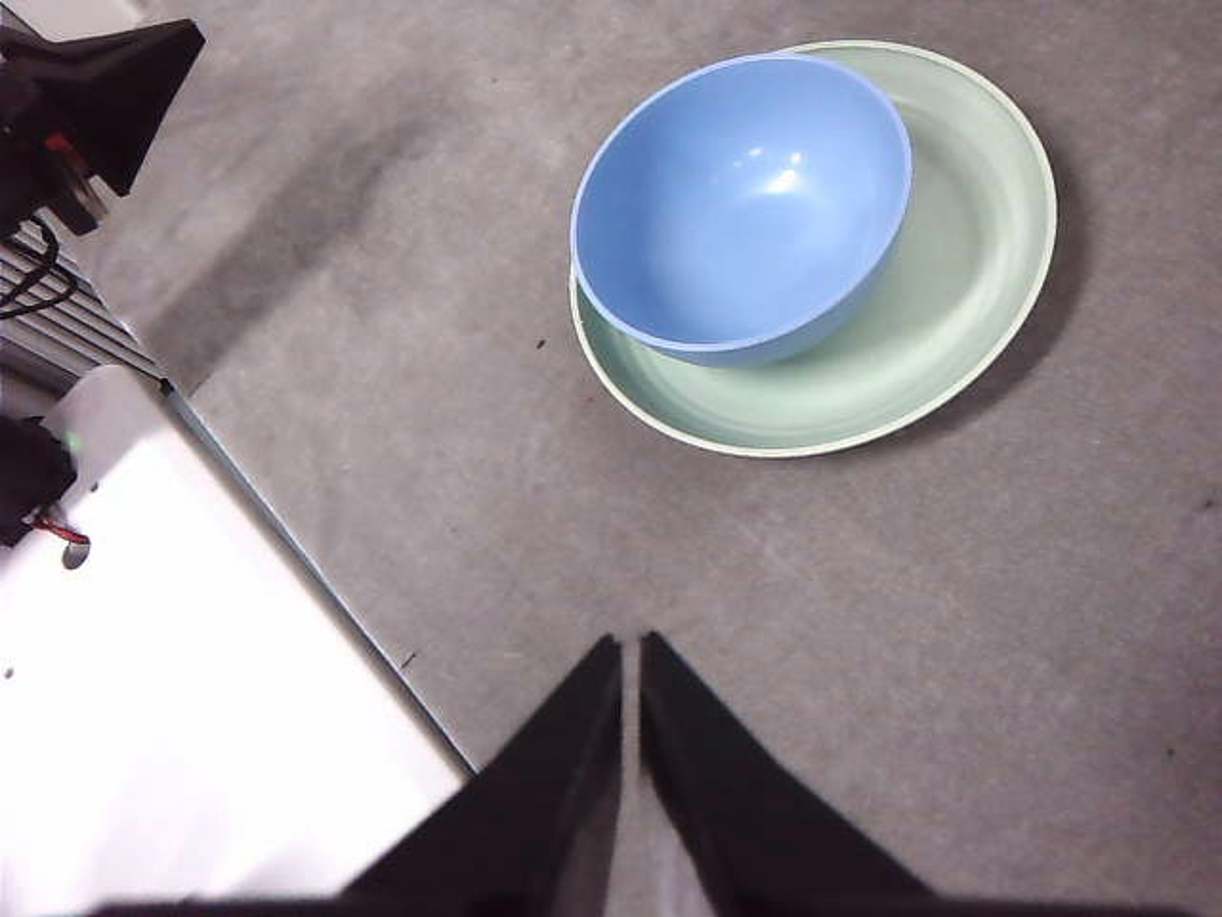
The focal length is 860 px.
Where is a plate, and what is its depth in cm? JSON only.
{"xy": [957, 291], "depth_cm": 35.0}
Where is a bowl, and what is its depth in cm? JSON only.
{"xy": [739, 209], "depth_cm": 39.4}
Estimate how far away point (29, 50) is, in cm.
37.1
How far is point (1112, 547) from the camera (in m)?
0.301
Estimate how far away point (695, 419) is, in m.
0.367
